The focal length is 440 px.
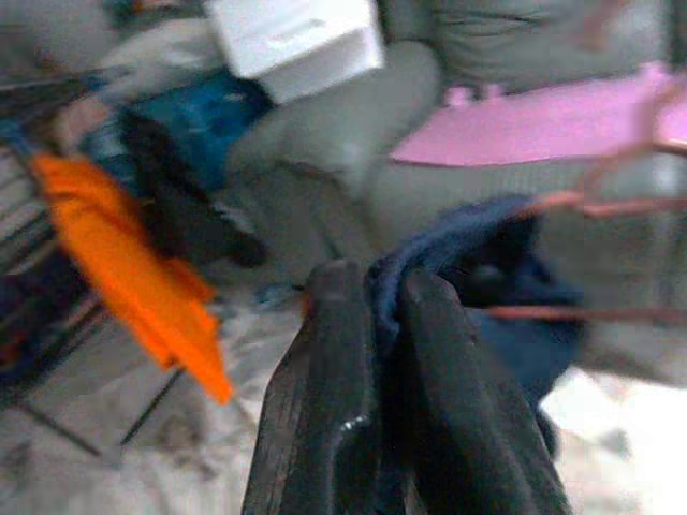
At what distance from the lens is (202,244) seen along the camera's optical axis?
873 millimetres

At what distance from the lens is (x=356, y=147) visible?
903mm

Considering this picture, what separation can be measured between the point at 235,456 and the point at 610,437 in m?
0.796

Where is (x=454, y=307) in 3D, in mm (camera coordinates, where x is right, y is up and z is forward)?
(18, -9, 74)

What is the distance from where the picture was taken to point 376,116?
0.985 m

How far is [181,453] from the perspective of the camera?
1.109 meters

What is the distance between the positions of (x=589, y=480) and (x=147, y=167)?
0.997 meters

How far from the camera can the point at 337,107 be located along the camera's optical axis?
0.972m

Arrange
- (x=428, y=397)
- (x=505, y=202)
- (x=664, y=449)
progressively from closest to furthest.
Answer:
1. (x=428, y=397)
2. (x=505, y=202)
3. (x=664, y=449)

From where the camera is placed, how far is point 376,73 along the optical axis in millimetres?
1095

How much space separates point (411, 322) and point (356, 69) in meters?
1.110

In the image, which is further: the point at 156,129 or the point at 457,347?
the point at 156,129

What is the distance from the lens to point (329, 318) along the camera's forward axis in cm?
7.1

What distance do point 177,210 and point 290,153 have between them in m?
0.255

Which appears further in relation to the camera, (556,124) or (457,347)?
(556,124)

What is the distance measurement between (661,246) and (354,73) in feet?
2.486

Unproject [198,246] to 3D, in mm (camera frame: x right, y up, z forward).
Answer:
(-296, 21, 868)

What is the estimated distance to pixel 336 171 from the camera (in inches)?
34.66

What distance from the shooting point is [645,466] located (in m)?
0.756

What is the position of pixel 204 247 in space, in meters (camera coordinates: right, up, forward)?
(-0.286, 0.019, 0.878)

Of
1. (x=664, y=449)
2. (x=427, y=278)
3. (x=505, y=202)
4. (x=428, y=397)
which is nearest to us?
(x=428, y=397)

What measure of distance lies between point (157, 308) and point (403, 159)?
564 mm

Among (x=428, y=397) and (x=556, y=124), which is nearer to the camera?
(x=428, y=397)
